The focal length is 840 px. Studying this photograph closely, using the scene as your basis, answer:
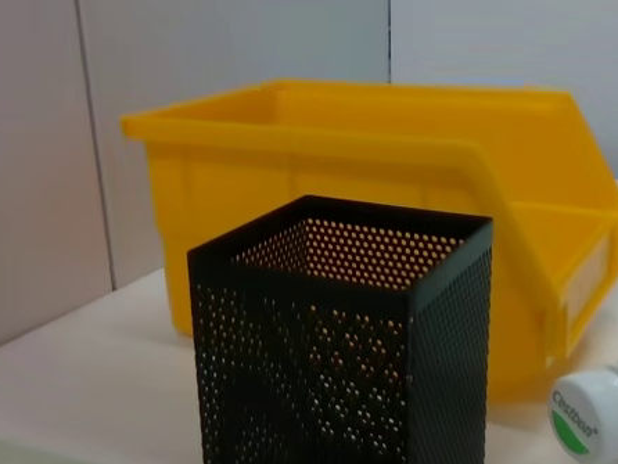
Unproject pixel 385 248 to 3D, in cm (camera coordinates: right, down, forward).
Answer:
(2.7, 0.6, 29.6)

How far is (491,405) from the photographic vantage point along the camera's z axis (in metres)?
0.372

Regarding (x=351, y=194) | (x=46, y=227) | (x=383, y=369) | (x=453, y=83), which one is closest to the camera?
(x=383, y=369)

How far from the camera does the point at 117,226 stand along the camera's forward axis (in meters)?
0.527

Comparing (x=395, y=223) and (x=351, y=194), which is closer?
(x=395, y=223)

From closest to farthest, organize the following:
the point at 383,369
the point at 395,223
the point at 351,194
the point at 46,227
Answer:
the point at 383,369
the point at 395,223
the point at 351,194
the point at 46,227

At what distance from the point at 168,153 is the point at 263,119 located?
0.387ft

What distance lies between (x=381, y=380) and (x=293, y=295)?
0.034 meters

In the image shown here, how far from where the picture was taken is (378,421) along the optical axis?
0.759 feet

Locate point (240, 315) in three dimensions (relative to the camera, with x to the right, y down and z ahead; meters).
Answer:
(-0.020, 0.024, 0.247)

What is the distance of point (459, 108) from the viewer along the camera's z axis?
47.9cm

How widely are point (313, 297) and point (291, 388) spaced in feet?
0.101

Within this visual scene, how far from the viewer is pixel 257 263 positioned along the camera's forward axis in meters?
0.284

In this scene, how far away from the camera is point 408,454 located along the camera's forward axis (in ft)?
0.757

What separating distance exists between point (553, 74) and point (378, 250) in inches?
21.87

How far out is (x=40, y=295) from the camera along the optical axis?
0.483 m

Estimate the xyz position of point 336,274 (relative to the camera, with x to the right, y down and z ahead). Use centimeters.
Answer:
(1.0, 1.6, 30.9)

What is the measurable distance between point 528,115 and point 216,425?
276mm

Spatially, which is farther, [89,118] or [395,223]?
[89,118]

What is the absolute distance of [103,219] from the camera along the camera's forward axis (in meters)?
0.515

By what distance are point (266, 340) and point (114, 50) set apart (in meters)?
0.314

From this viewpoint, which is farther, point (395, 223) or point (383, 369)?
point (395, 223)

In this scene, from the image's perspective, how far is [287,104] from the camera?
52.4cm
